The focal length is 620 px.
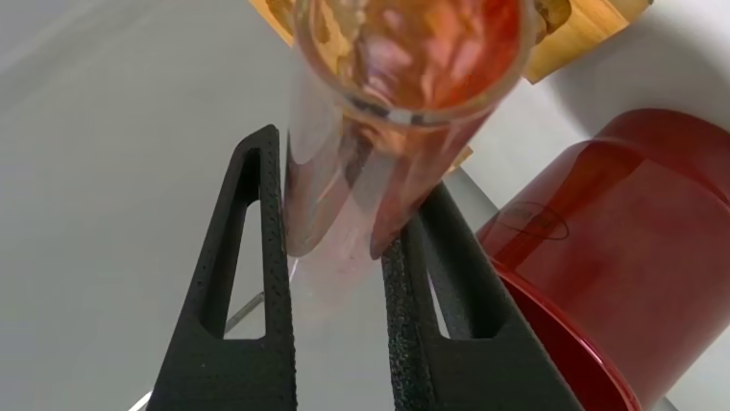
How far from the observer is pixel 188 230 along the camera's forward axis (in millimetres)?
388

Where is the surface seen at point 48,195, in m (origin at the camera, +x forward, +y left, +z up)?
(0.371, 0.202, 0.006)

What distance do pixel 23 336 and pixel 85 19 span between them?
0.683 feet

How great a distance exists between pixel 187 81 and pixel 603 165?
27.0cm

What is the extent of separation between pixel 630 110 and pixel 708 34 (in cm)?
5.0

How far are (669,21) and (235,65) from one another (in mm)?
271

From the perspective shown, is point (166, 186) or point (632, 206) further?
point (166, 186)

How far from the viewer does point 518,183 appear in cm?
38.1

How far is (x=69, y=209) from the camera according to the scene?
1.223 feet

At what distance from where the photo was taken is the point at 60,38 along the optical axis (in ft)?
1.240

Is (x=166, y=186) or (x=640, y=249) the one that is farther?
(x=166, y=186)

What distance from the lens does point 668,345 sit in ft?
0.687

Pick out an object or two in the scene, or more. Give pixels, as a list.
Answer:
- tube [407,31]

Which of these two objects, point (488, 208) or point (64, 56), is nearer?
point (64, 56)

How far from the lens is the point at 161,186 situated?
15.21 inches

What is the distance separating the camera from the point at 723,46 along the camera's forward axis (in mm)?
202

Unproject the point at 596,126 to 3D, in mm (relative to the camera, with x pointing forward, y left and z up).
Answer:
(281, -98, 35)

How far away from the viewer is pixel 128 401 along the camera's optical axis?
37.3 centimetres
